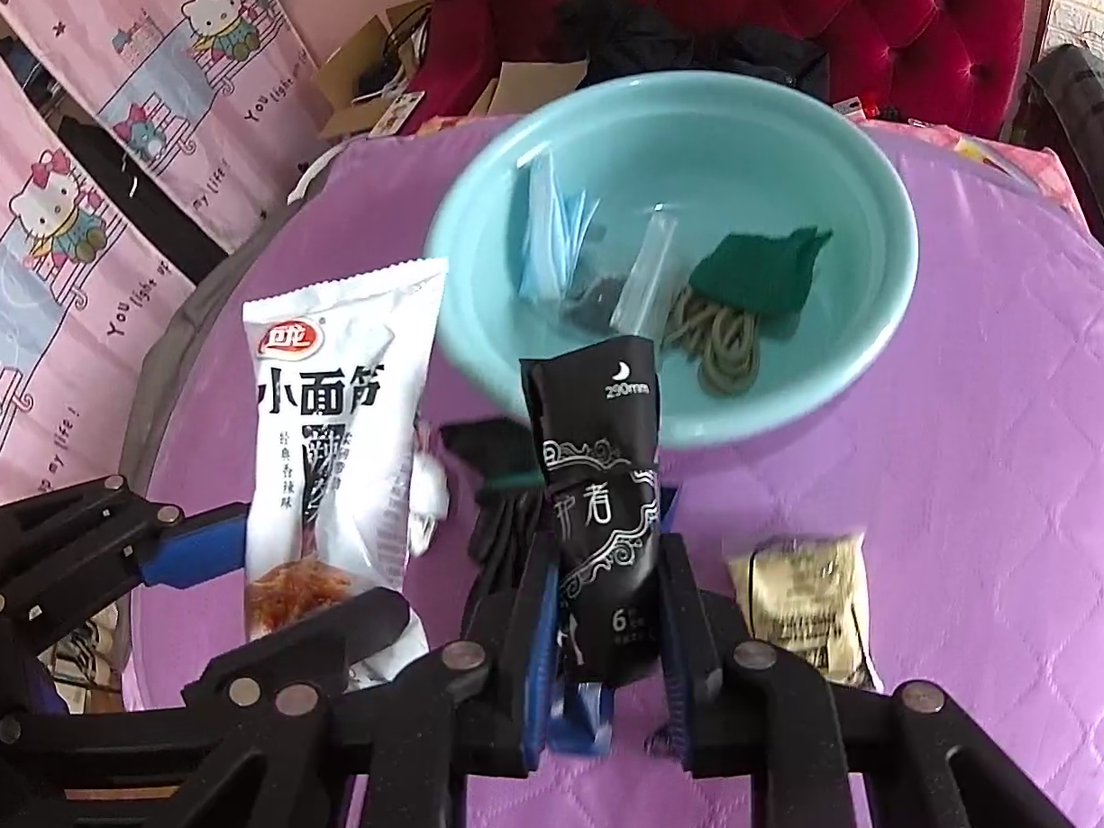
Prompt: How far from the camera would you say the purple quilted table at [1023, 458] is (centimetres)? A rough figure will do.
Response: 26 centimetres

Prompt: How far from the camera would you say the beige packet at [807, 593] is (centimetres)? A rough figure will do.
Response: 26 centimetres

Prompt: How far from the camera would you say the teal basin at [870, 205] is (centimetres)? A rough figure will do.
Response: 27 centimetres

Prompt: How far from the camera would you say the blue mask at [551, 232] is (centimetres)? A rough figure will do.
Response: 34 centimetres

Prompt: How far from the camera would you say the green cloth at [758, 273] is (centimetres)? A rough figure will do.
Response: 32 centimetres

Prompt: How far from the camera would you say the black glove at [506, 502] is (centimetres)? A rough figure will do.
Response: 29 centimetres

